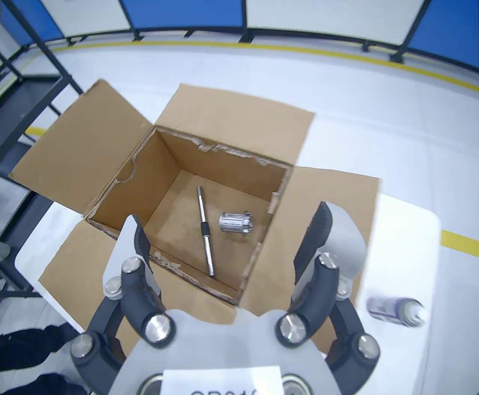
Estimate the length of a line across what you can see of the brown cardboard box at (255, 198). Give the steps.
Actual size ≈ 49.9 cm
Edge pixels: (63, 204), (375, 195)
Size in the image = sqrt((375 - 63)^2 + (204 - 195)^2) = 312 px
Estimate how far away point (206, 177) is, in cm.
50.3
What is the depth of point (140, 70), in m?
1.754
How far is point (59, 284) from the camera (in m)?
0.270
